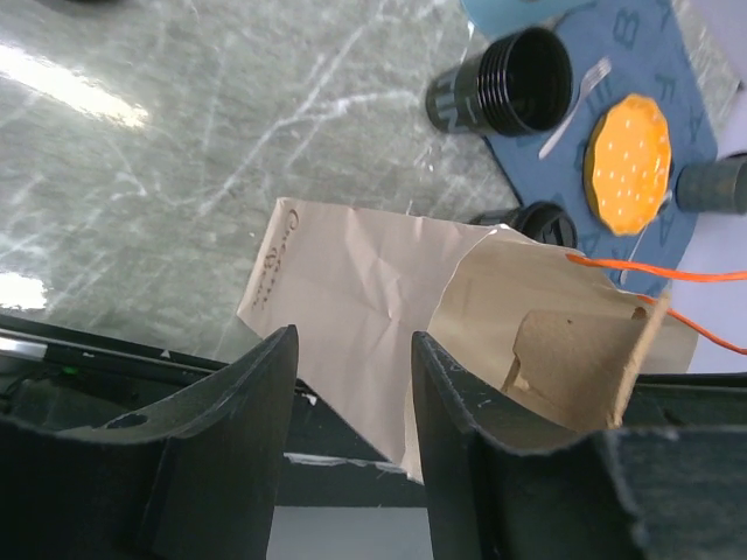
Which edge of the photo, right or left, is the lidless black cup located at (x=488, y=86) farther from?
left
Which way should the orange plate located at (x=628, y=154) slide to get closer to the centre of the photo, left or right?
left
If the image centre were the origin and the x-axis pointed left, would the lidless black cup's x value be positive or negative?
negative
